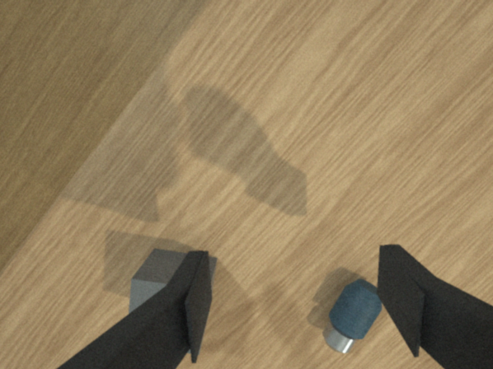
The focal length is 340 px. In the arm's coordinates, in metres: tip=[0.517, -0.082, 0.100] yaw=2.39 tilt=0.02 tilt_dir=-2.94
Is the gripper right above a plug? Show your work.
Plug: at (352, 315)
Going straight down, the gripper lands at: (284, 228)
Offset right in the picture ≈ 0.033 m
Offset up in the picture ≈ -0.042 m
Picture right, in the arm's axes = (cos(yaw), sin(yaw)) = (cos(2.39), sin(2.39)) = (-0.731, 0.683)
Picture up, in the arm's axes = (-sin(yaw), cos(yaw)) = (-0.683, -0.731)
Move = offset right × picture right + offset up × picture up = 0.033 × (-0.731, 0.683) + (-0.042) × (-0.683, -0.731) = (0.005, 0.053) m
Goal = tip + move = (0.517, -0.082) + (0.005, 0.053) = (0.522, -0.029) m
Length of the move = √(0.005² + 0.053²) = 0.053 m
Lined up (within 0.02 m)? 0.053 ≥ 0.02, so no
